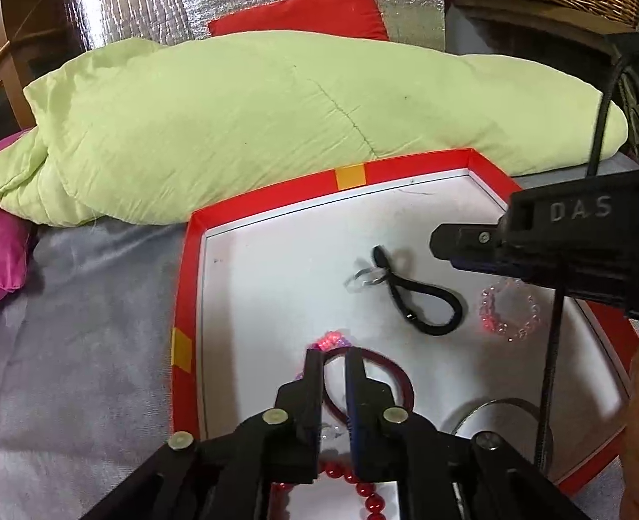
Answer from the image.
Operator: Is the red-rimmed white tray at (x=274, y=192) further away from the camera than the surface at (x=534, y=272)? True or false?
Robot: true
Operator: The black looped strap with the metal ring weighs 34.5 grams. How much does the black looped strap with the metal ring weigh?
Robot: 34.5 grams
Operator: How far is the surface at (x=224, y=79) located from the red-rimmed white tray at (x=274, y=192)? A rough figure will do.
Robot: 11 cm
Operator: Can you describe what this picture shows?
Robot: A black gripper reaches over a white tray with a red and yellow rim that holds several bracelets and a black looped strap with a metal ring, with a light green cushion behind it on grey fabric.
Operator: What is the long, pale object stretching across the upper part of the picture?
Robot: It is a puffy light green pillow or folded quilt.
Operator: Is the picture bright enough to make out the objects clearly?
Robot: Yes, the lighting is bright enough to see the objects clearly.
